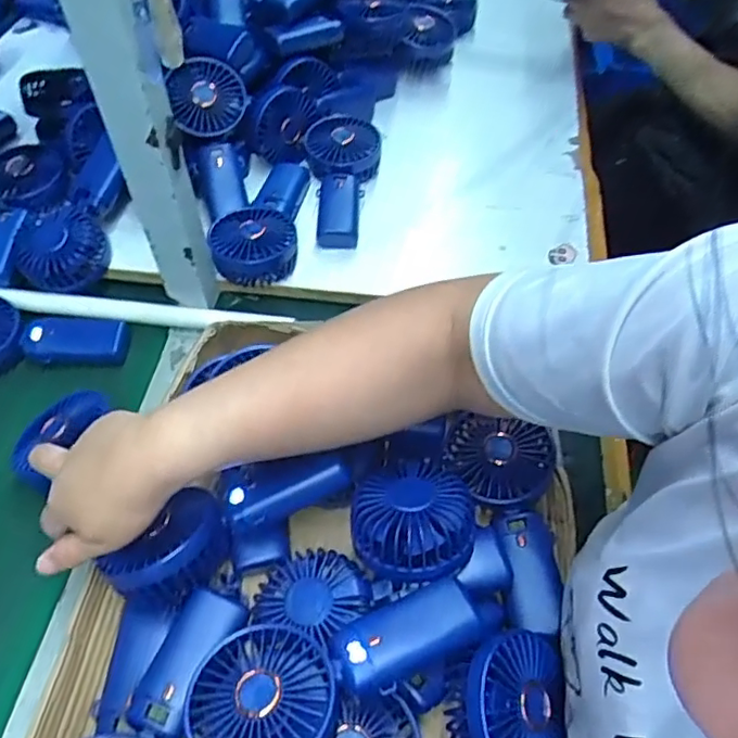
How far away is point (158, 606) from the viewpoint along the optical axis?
46.5cm

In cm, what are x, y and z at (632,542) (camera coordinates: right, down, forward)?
(12.9, 8.5, 31.4)

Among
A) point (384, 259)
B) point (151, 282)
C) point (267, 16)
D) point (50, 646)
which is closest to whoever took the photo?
point (50, 646)

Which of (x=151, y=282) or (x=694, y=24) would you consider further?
(x=694, y=24)

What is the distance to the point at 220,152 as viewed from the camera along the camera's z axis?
0.679m

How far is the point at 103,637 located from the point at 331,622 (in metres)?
0.160

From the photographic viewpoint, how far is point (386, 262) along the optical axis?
103.1 cm

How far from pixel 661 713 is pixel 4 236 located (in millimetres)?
664

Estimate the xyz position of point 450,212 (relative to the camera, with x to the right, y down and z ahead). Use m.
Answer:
(0.130, -0.249, 1.020)

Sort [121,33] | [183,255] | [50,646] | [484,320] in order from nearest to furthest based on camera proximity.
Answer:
[484,320] < [121,33] < [50,646] < [183,255]

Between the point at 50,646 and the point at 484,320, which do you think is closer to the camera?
the point at 484,320

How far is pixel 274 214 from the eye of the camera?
0.657 metres

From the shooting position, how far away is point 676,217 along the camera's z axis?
850 millimetres

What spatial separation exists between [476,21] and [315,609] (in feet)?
2.837

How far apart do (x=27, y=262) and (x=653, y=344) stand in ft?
1.901

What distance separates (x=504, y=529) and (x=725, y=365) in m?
0.254

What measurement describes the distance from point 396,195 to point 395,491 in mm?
594

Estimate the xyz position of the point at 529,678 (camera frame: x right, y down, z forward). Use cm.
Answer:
(10.0, 19.3, 40.0)

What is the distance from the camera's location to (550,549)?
0.472 metres

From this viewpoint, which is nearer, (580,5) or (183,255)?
(183,255)

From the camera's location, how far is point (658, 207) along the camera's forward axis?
2.772 ft

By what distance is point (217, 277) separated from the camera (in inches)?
25.62

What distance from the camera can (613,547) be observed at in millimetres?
331
